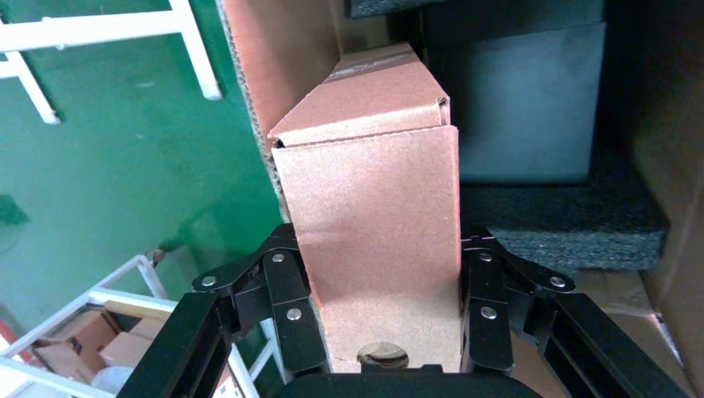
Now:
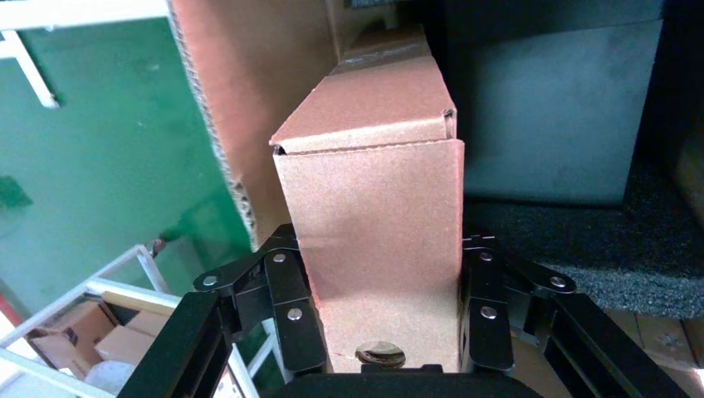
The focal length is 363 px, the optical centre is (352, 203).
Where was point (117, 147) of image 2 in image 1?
[117, 159]
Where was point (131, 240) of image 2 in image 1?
[131, 251]
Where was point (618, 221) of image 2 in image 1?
[583, 195]
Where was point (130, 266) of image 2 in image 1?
[131, 276]
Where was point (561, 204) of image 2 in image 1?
[536, 184]
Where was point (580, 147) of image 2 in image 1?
[548, 132]
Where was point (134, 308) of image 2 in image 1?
[136, 315]
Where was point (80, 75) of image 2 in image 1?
[81, 90]
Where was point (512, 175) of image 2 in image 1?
[492, 160]
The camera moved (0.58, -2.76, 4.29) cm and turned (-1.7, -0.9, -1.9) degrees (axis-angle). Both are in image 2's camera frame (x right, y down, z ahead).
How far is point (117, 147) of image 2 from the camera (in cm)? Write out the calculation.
Match in image 1: (117, 159)
Lens distortion: small
With the camera's turn undone = (117, 159) rotated by (1.7, 0.9, 1.9) degrees = (126, 141)
Shift in x = 126 - 117 = 9 px, too small to triangulate
Estimated depth: about 129.8 cm
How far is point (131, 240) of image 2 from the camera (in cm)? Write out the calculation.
Match in image 1: (131, 251)
Lens distortion: small
With the camera's turn undone = (131, 251) rotated by (1.7, 0.9, 1.9) degrees = (138, 233)
Shift in x = 138 - 131 = 7 px, too small to triangulate
Estimated depth: about 162.1 cm
